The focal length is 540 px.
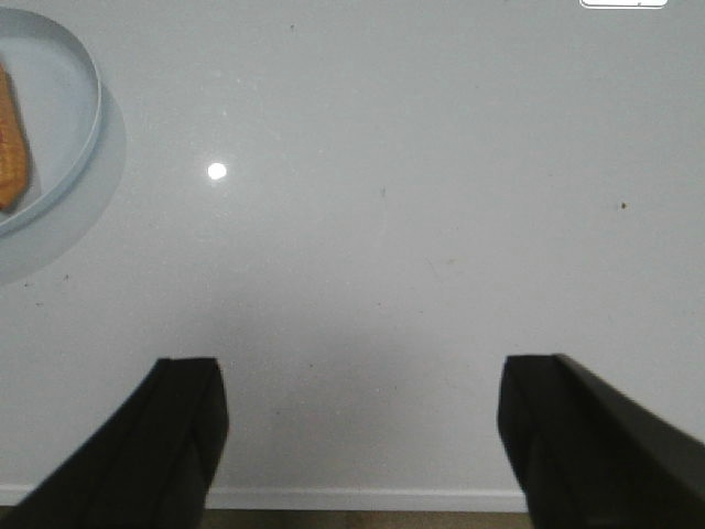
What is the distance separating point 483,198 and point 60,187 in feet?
0.87

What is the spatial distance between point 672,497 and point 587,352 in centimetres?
26.0

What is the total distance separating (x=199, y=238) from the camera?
13.27 inches

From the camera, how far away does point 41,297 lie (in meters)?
0.32

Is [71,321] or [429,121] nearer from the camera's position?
[71,321]

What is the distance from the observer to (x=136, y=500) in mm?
72

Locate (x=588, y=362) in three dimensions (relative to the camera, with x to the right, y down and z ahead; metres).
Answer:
(0.134, 0.062, 0.306)

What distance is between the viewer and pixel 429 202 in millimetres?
345

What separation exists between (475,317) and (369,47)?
209mm

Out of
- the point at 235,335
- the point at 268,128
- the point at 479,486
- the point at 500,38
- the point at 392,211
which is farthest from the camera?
the point at 500,38

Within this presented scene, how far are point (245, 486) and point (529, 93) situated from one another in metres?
0.31

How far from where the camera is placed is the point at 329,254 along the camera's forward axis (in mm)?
332

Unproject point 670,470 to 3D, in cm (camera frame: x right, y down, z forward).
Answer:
(4.1, 2.8, 7.0)

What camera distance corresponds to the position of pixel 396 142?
36.2cm

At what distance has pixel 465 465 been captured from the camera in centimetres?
28.6

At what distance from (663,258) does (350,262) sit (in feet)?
0.62

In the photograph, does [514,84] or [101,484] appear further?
[514,84]

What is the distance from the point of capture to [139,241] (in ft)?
1.10

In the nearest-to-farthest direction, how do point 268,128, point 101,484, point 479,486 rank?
point 101,484 → point 479,486 → point 268,128

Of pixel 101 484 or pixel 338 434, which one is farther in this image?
pixel 338 434

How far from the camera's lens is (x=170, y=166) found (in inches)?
14.06

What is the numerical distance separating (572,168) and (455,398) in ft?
0.56

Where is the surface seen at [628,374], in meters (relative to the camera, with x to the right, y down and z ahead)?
(0.155, 0.068, 0.303)
